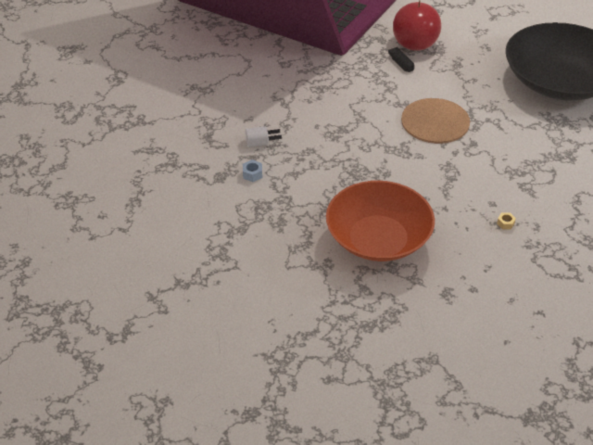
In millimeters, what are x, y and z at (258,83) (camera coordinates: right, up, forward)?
(-55, 205, 1340)

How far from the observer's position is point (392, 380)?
974mm

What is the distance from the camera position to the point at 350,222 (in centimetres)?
113.0

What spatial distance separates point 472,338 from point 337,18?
0.636 meters

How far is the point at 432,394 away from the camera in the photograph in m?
0.961

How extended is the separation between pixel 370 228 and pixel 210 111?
0.319m

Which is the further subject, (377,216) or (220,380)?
(377,216)

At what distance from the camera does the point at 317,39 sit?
1375 mm

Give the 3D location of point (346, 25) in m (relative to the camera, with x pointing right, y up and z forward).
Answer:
(0.079, 0.308, 1.422)

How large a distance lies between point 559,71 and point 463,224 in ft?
1.181

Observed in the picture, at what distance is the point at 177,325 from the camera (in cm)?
102.8

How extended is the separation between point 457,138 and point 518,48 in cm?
20.9

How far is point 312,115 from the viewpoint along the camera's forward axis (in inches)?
50.71

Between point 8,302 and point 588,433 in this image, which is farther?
point 8,302

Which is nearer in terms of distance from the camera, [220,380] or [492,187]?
[220,380]

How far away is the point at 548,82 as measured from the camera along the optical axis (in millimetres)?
1331

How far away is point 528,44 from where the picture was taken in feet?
4.474
